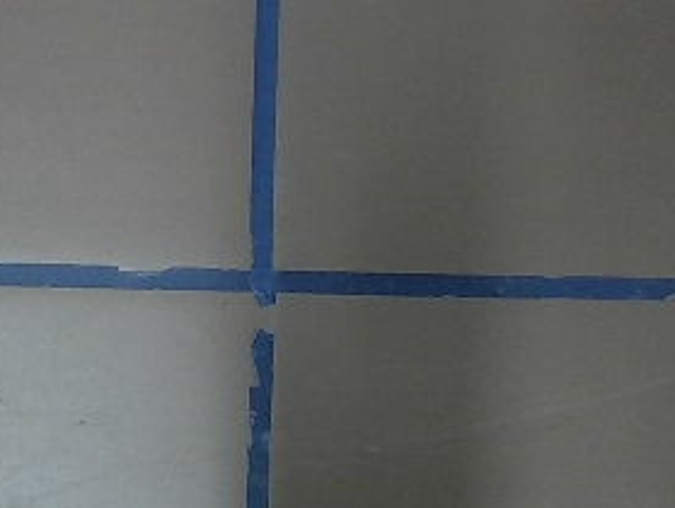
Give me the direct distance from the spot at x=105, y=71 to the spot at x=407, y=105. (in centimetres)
About 13.0 cm.
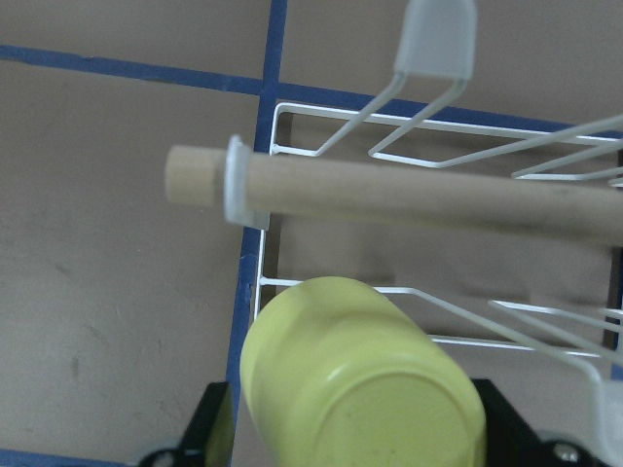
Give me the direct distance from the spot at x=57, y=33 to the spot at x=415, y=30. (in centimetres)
About 24.6 cm.
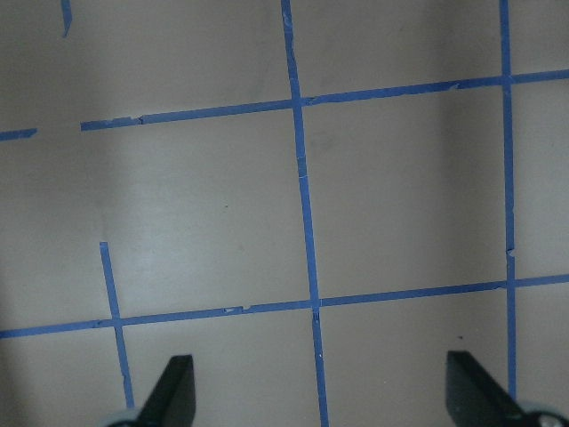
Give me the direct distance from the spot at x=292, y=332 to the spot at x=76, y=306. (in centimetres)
About 26.8 cm.
